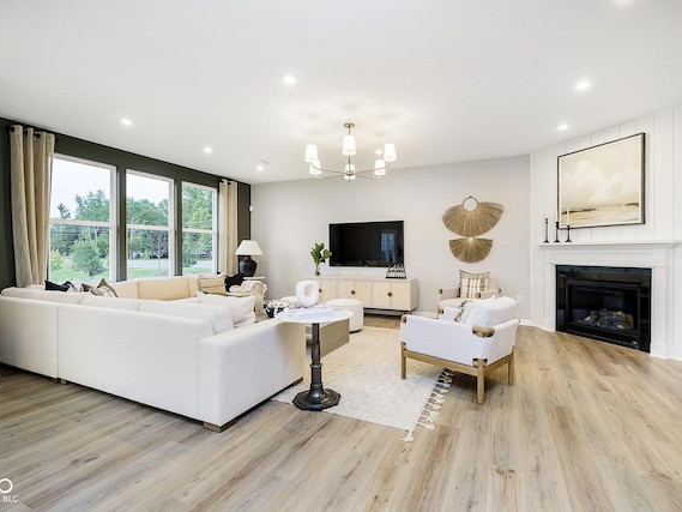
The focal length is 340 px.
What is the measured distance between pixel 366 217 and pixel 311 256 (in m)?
1.41

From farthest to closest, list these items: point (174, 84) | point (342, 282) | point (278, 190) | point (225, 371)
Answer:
1. point (278, 190)
2. point (342, 282)
3. point (174, 84)
4. point (225, 371)

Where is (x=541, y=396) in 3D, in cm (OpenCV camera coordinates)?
(160, 112, 271)

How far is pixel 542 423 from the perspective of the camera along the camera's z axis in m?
2.27

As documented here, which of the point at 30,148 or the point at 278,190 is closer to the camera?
the point at 30,148

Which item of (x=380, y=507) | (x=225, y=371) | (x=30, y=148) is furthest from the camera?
(x=30, y=148)

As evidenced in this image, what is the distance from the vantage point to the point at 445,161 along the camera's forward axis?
5.61 meters

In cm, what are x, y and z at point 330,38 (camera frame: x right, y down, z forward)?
(-7, -150, 236)

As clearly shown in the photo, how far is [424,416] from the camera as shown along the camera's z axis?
2.41 metres

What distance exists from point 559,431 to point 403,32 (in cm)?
282

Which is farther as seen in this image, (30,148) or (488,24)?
(30,148)

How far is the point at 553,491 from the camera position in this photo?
1.64 m

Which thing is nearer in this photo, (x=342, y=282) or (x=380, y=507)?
(x=380, y=507)

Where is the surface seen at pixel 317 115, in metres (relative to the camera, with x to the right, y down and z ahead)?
(-0.26, -1.51, 3.68)

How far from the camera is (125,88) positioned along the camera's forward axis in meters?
3.13

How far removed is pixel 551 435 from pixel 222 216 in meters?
6.23

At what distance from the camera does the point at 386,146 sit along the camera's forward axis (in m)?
3.62

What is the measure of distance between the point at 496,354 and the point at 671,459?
1.09 meters

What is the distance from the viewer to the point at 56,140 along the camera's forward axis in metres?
4.37

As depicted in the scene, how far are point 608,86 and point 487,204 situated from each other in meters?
2.55

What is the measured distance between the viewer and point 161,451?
2.02 metres

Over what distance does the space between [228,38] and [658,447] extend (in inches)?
148

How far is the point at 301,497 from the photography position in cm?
164
